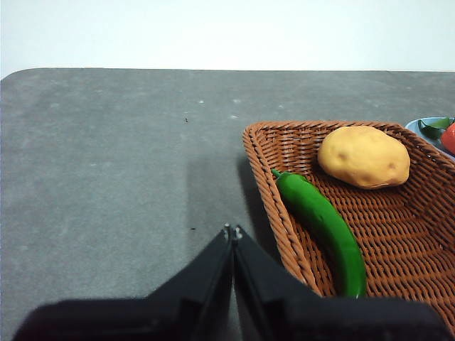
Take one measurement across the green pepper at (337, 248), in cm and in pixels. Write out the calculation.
Actual span ≈ 12.6 cm
Edges: (290, 172), (365, 292)
Span in pixels = √((365 - 290)² + (292 - 172)²) = 142 px
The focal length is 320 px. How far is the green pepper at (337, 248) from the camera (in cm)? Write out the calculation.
Depth = focal length · actual span / span in pixels = 320 · 12.6 / 142 = 28.4 cm
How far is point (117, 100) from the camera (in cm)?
55.5
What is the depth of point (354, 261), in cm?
23.9
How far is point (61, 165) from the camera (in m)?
0.380
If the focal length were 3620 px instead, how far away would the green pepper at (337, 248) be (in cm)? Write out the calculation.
Depth = focal length · actual span / span in pixels = 3620 · 12.6 / 142 = 321.2 cm
